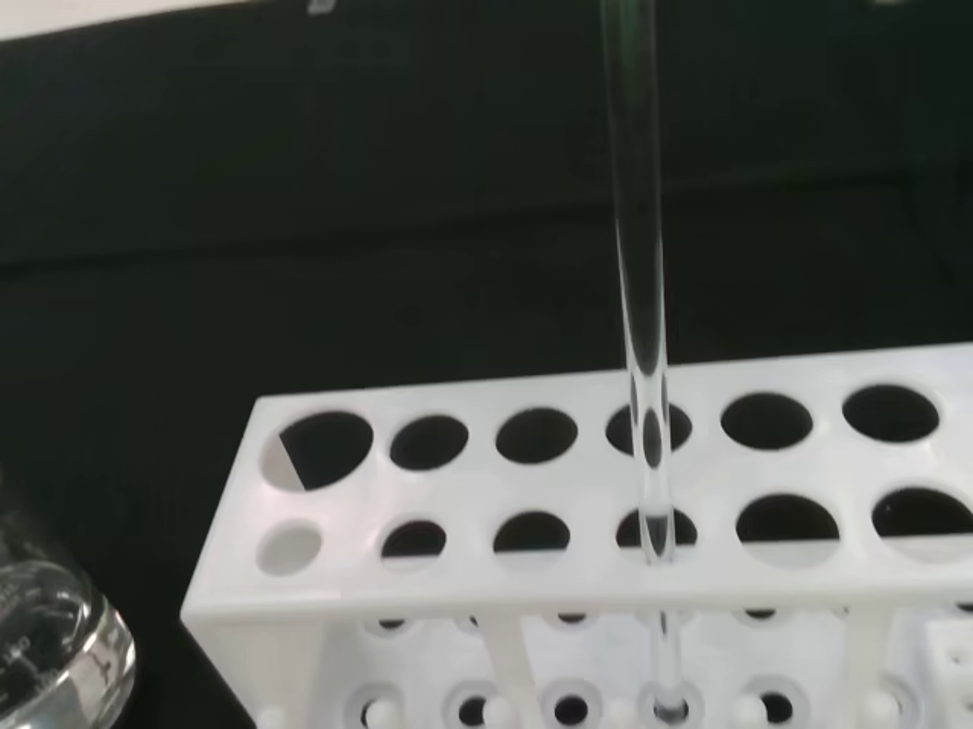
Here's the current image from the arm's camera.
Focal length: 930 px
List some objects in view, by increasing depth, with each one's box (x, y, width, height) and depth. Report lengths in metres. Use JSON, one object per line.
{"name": "white test tube rack", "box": [182, 345, 791, 384], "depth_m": 0.214}
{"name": "clear glass beaker", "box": [0, 481, 135, 248], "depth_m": 0.277}

